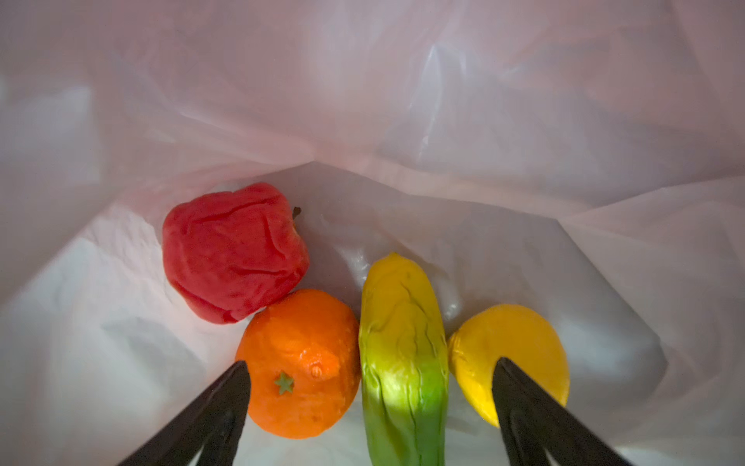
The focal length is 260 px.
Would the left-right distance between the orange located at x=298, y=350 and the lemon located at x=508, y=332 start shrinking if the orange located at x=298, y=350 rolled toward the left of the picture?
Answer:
No.
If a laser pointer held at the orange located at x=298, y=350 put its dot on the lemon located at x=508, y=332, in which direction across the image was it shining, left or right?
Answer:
Right.
